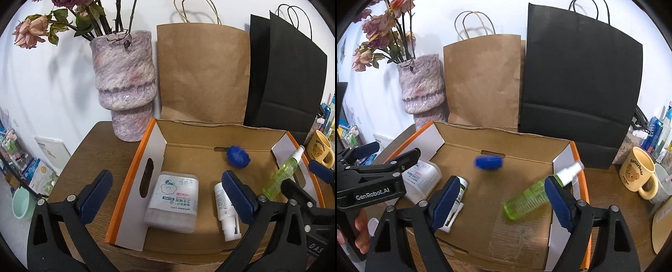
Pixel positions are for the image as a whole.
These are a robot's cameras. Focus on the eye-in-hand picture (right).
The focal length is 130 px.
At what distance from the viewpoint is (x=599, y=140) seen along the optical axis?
21.8cm

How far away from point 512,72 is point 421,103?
0.228 m

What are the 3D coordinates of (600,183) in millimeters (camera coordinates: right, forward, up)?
(218, 215, -94)

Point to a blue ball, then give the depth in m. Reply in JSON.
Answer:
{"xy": [489, 162], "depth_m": 0.238}

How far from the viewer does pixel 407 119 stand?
463 mm

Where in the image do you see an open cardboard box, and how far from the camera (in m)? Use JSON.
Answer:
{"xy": [505, 136], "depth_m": 0.257}

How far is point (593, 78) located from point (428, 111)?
1.254 ft

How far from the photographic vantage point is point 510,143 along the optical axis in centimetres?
26.5

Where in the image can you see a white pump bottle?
(458, 201)

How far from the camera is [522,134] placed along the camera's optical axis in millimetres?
244

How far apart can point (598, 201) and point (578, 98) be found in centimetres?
20.2

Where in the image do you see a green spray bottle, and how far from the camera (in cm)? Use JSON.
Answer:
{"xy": [532, 196], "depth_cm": 16.5}

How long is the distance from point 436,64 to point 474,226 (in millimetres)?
359

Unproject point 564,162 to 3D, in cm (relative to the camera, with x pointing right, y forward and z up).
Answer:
(11.5, 21.8, -3.8)

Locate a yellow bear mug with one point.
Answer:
(638, 171)

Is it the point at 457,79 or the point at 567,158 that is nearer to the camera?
the point at 567,158

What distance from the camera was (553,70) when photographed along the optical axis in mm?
178

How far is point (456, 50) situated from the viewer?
0.237 m

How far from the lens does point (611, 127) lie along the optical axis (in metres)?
0.194

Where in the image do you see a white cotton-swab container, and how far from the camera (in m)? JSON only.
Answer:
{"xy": [420, 179], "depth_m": 0.175}

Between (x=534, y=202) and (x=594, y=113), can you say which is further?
(x=594, y=113)

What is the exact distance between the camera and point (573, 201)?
2.78 inches

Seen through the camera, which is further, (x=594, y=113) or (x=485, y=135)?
(x=485, y=135)
